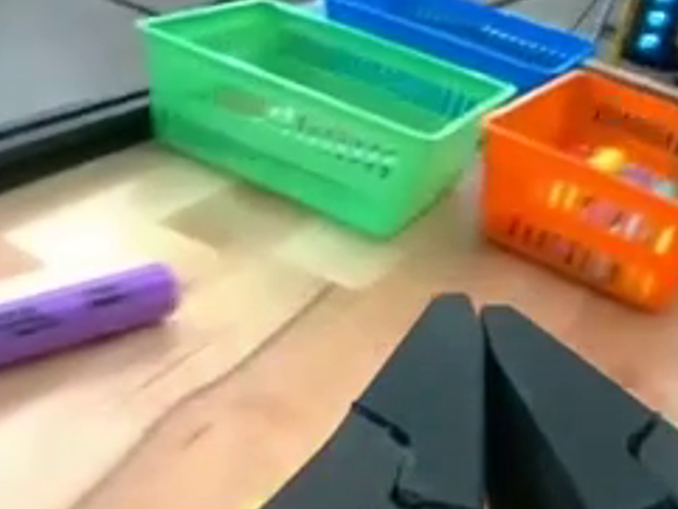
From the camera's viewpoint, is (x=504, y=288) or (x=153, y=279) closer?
(x=153, y=279)

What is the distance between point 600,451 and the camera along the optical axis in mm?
69

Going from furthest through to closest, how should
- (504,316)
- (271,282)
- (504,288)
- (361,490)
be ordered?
1. (504,288)
2. (271,282)
3. (504,316)
4. (361,490)

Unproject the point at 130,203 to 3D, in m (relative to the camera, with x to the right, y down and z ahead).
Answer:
(-0.085, -0.021, 0.381)

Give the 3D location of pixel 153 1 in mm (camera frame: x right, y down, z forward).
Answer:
(-687, -946, 3386)

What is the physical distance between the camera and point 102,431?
0.265 metres

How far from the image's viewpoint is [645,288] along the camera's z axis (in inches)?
15.04

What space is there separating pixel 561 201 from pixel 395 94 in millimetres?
128

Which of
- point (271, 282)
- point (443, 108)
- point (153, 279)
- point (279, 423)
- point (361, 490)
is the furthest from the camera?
point (443, 108)

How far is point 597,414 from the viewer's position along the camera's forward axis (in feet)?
0.245

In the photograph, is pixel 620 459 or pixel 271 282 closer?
pixel 620 459

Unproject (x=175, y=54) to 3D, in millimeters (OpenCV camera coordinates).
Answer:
(-71, -88, 400)

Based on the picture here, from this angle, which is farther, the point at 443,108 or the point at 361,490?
the point at 443,108

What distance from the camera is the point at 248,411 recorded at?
0.931 feet

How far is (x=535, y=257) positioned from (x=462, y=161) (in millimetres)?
57

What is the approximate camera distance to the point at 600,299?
0.392 m

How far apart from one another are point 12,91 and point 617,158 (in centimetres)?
226.6

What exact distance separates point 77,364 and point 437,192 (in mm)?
194

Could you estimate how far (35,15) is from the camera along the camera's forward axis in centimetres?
300.3

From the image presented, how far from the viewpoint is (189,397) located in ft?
0.935

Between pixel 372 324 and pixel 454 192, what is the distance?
0.443 ft

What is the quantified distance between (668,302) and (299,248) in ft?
0.517

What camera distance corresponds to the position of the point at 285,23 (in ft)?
1.606
